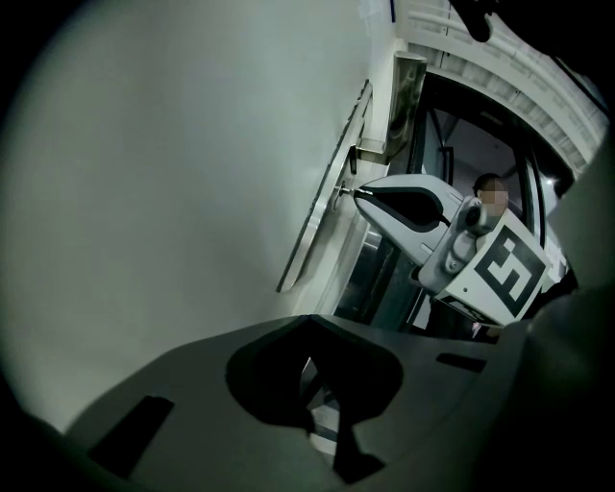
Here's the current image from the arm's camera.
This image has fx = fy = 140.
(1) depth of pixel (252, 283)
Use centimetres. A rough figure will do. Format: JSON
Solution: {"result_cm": 10}
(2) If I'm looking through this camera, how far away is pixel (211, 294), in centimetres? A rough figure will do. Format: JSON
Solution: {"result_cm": 7}
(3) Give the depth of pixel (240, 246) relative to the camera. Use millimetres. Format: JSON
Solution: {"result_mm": 77}
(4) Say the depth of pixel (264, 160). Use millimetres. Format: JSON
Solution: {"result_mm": 68}
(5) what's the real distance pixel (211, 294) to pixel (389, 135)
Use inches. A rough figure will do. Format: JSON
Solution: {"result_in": 8}
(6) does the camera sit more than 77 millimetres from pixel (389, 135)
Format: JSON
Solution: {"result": true}
